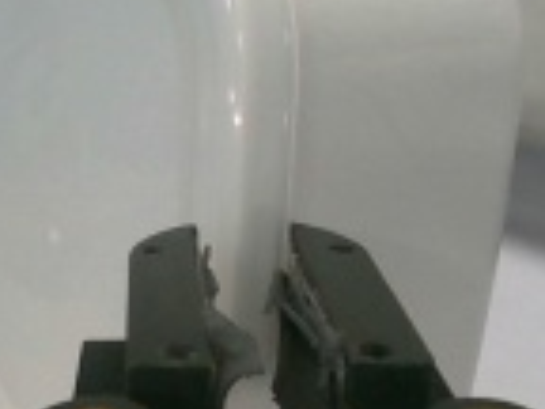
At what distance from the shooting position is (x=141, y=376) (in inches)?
2.91

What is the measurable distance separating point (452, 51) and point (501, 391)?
0.546 ft

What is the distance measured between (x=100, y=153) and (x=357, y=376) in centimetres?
9.8

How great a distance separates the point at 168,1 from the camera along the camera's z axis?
0.12m

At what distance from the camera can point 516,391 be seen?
28.1cm

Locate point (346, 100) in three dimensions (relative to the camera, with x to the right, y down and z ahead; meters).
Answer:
(0.011, -0.016, 0.129)

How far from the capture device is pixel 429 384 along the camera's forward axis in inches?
3.01

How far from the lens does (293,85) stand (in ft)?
0.35

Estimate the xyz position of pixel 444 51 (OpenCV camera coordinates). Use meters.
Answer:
(0.029, -0.026, 0.148)

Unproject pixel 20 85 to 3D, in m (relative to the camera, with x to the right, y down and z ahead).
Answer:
(-0.055, -0.026, 0.175)

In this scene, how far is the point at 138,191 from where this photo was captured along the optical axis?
151 millimetres

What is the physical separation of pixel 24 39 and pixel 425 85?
3.30 inches

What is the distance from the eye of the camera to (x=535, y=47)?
370mm

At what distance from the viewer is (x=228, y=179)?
4.27 inches

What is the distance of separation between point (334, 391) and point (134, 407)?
0.02m

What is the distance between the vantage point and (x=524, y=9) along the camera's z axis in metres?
0.39

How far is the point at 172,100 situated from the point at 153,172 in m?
0.02

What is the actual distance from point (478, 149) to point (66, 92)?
0.08m
